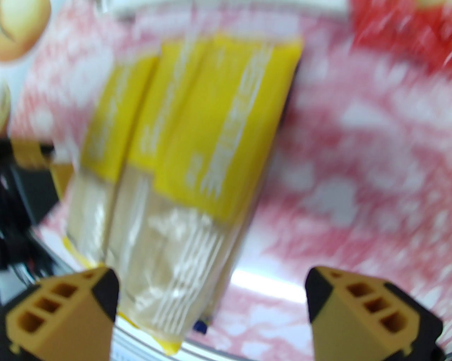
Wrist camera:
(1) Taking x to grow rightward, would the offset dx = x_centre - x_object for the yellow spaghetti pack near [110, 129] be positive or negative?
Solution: Positive
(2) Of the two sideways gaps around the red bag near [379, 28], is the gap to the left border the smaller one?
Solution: No
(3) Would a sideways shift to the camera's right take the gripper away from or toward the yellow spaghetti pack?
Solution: Away from
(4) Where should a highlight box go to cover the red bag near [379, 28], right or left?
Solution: Right
